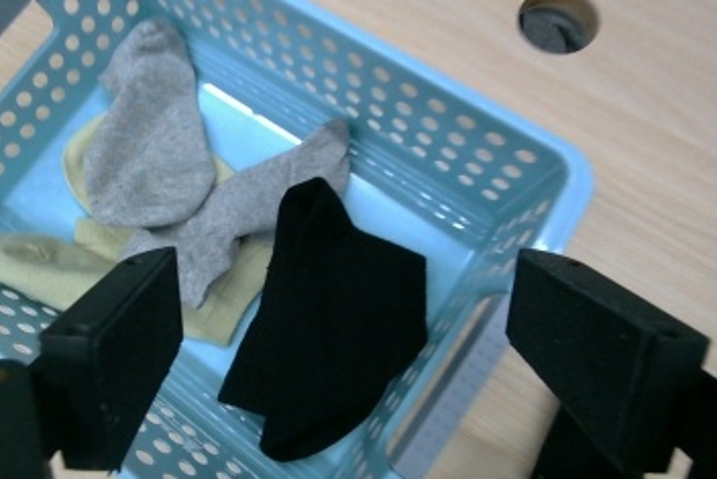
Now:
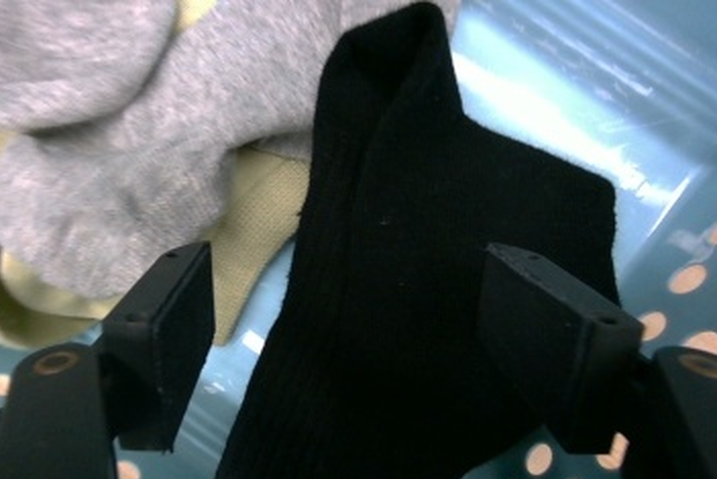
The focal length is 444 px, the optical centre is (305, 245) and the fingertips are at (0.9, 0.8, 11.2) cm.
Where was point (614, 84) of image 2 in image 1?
[428, 212]
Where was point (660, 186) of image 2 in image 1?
[455, 259]
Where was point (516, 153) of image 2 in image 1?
[375, 242]
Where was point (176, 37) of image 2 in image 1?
[214, 188]
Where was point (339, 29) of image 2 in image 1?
[289, 186]
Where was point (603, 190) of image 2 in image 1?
[419, 260]
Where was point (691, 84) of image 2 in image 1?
[462, 213]
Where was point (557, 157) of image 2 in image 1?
[397, 245]
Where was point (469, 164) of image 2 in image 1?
[350, 246]
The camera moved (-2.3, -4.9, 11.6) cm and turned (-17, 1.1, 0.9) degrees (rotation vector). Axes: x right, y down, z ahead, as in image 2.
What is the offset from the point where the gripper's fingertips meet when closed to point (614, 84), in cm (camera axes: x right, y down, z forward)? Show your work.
In image 1: (428, 212)
Lens distortion: small
Corrected for the turn = (428, 212) rotated by (17, -1.1, -0.9) degrees = (425, 71)
Disparity in x = 425 − 614 = -189 px
Pixels from centre = 425 − 305 = 120 px
Depth = (focal length × move right − pixels from centre × move ahead) ÷ disparity = (444 × (-2.3) − 120 × 11.6) ÷ (-189) = (-1021.2 − 1392) ÷ (-189) = -2413.2 ÷ (-189) = 12.8 cm
Right of the camera = (x − centre x) × depth ÷ focal length = (614 − 305) × 12.8 ÷ 444 = 8.9 cm
Down from the camera = (y − centre y) × depth ÷ focal length = (84 − 245) × 12.8 ÷ 444 = -4.6 cm
Offset = (right, down, depth) − fingertips = (8.9, -4.6, 12.8) − (0.9, 0.8, 11.2) = (8.0, -5.4, 1.6) cm
If I closed now, would that point be between the fingertips? no
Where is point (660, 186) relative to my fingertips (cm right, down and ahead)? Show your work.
In image 1: (455, 259)
Lens distortion: small
Corrected for the turn = (455, 259) rotated by (17, -1.1, -0.9) degrees = (450, 122)
Disparity in x = 450 − 660 = -210 px
Pixels from centre = 450 − 305 = 145 px
Depth = (focal length × move right − pixels from centre × move ahead) ÷ disparity = (444 × (-2.3) − 145 × 11.6) ÷ (-210) = (-1021.2 − 1682) ÷ (-210) = -2703.2 ÷ (-210) = 12.9 cm
Right of the camera ≈ 10.5 cm
Down from the camera ≈ -1.7 cm
Offset = (right, down, depth) − fingertips = (10.5, -1.7, 12.9) − (0.9, 0.8, 11.2) = (9.6, -2.5, 1.7) cm
If I closed now, would that point be between the fingertips? no
